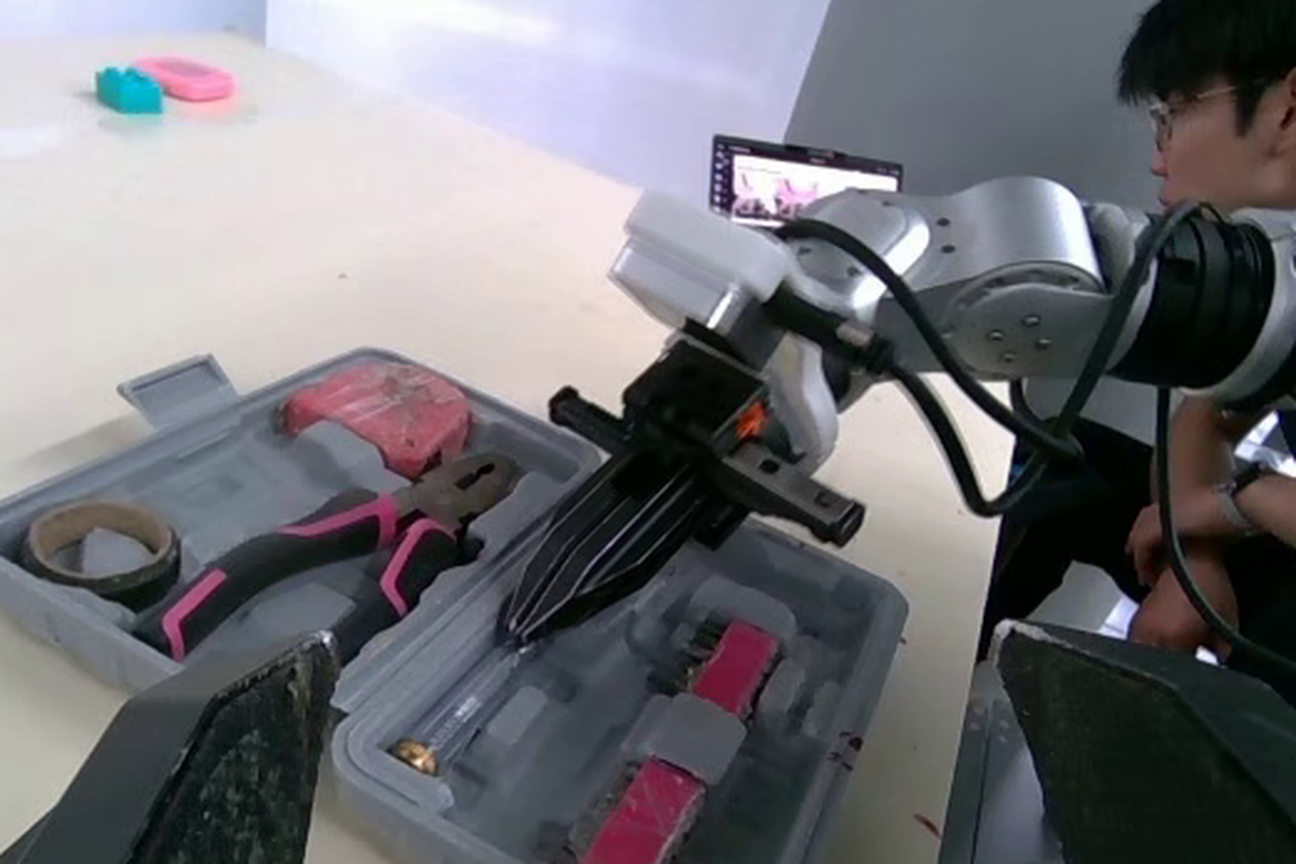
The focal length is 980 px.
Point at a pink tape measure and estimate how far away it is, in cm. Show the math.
Pixel: (376, 413)
Edges: (309, 384), (465, 441)
Apparent size = √((465 - 309)² + (441 - 384)²) = 166 px
Real size ≈ 6.1 cm
Depth = focal length · real size / apparent size = 980 · 6.1 / 166 = 36.0 cm
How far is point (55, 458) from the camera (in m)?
0.315
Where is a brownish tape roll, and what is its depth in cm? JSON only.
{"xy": [105, 584], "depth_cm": 25.4}
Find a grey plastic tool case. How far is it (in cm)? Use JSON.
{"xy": [815, 654], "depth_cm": 31.9}
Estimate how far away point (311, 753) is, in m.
0.097
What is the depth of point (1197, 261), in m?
0.313
